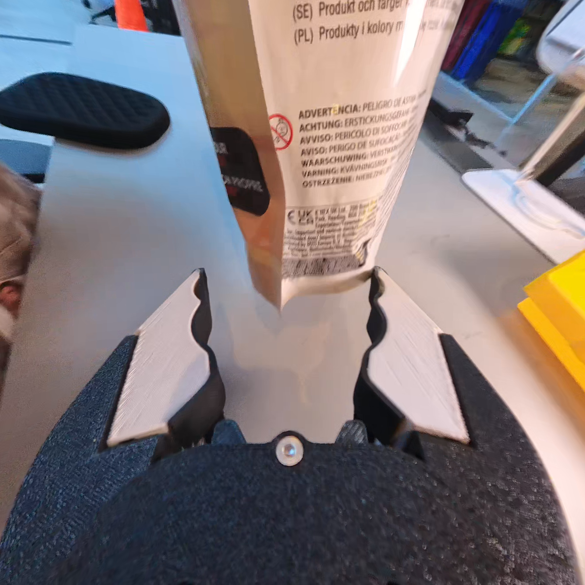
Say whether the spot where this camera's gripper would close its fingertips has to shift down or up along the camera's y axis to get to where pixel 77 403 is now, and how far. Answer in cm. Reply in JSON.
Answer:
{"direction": "down", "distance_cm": 4.4}

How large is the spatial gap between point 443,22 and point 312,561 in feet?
0.42

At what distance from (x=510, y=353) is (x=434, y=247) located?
0.14m

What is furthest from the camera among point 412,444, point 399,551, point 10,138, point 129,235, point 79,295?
point 10,138

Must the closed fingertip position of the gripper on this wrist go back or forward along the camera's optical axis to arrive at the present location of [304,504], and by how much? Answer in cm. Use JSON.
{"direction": "back", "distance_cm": 10.8}

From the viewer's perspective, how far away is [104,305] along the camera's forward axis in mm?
191

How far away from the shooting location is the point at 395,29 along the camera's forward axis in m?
0.06

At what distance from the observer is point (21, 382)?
154 millimetres

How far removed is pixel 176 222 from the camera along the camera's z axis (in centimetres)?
25.0

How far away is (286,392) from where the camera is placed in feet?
0.59

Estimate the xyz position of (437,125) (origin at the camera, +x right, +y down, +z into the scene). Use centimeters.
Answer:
(31.9, -36.8, 54.1)

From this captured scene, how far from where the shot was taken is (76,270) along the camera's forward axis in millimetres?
202

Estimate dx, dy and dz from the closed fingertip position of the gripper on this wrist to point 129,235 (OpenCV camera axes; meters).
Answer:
(-0.153, -0.039, 0.079)

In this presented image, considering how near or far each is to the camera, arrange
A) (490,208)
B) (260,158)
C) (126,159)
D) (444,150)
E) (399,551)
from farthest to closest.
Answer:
(444,150), (490,208), (126,159), (260,158), (399,551)

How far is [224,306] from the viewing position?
0.21m

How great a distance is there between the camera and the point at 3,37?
72.37 inches

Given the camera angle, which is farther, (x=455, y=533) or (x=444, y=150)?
(x=444, y=150)

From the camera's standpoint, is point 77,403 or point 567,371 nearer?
point 77,403

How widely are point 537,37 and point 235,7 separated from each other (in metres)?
8.23

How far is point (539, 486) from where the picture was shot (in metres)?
0.05

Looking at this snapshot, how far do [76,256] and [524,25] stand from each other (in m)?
7.86

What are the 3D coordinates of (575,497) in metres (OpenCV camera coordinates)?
(0.204, 0.148, 0.177)

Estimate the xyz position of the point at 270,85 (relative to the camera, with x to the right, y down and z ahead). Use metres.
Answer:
(-0.006, -0.058, 0.068)

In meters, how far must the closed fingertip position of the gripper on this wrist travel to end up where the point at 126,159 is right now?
0.28

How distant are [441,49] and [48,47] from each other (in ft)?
10.52

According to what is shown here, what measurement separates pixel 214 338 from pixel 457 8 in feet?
0.66

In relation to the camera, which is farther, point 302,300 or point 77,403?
point 302,300
